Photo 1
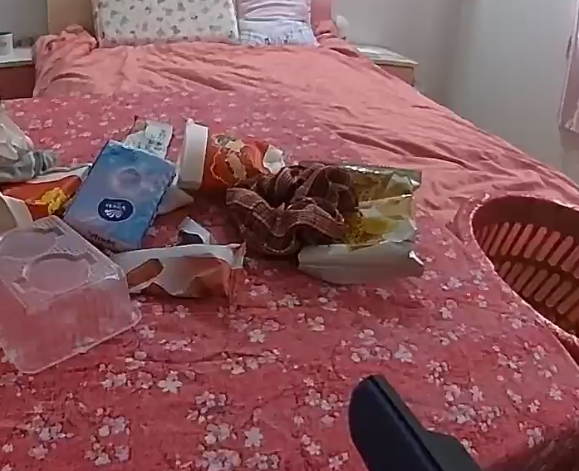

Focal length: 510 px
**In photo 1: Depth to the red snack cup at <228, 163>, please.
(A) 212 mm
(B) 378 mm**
(B) 378 mm

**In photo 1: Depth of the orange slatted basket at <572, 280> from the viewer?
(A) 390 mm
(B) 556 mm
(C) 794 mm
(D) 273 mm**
(B) 556 mm

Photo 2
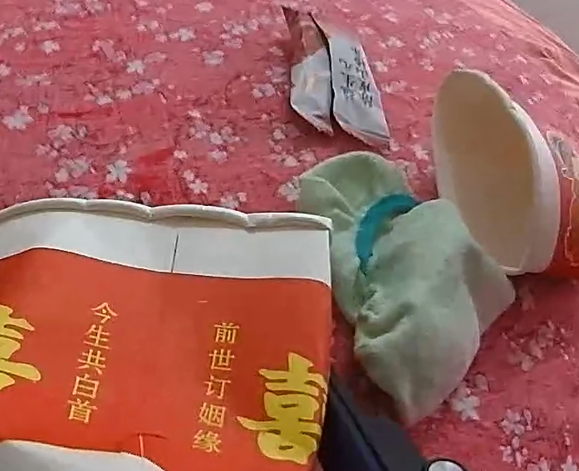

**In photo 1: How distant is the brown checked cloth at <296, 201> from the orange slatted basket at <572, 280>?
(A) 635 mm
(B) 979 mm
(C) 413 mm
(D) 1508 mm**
(C) 413 mm

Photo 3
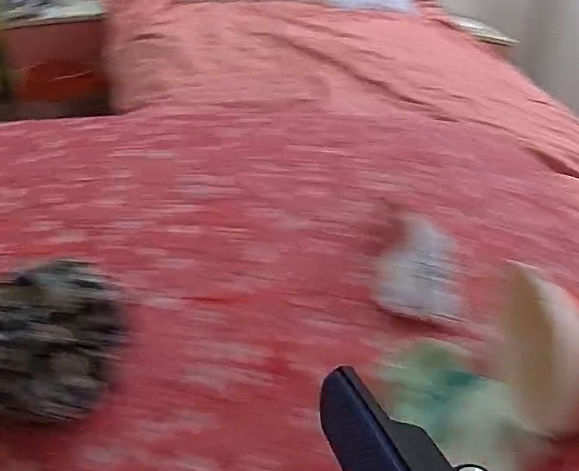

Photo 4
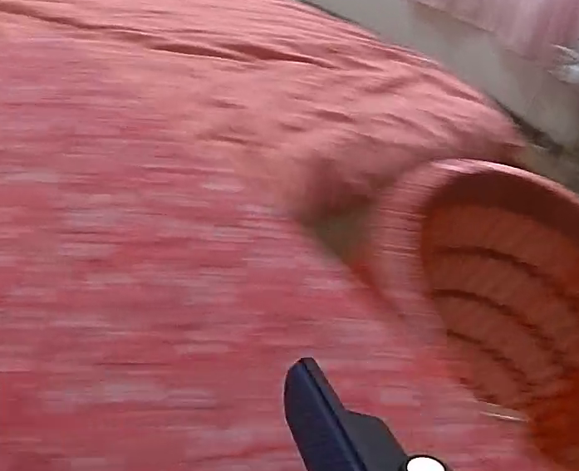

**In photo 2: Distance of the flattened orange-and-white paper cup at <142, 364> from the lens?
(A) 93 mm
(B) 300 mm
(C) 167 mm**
(A) 93 mm

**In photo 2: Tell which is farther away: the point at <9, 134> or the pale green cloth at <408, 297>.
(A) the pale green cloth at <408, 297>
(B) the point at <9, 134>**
(B) the point at <9, 134>

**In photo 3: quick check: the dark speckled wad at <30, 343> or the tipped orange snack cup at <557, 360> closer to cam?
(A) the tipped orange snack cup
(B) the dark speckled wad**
(B) the dark speckled wad

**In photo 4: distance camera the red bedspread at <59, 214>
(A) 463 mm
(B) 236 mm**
(B) 236 mm

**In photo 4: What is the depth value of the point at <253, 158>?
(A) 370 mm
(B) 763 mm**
(B) 763 mm

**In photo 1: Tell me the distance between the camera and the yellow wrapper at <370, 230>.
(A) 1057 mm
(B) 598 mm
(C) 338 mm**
(C) 338 mm

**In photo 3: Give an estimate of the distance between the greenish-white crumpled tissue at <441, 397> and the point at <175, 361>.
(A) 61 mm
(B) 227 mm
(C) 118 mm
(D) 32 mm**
(C) 118 mm

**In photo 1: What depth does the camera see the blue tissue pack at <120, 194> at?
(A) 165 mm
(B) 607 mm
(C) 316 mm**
(C) 316 mm

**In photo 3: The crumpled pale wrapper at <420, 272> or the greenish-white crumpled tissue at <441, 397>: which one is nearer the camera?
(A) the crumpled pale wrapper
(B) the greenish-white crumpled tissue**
(B) the greenish-white crumpled tissue

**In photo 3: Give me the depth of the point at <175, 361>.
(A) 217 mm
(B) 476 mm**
(A) 217 mm

